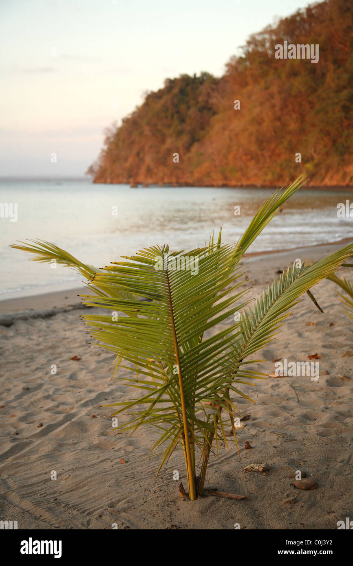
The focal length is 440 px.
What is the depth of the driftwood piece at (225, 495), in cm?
187.5
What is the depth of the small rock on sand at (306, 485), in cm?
193.1
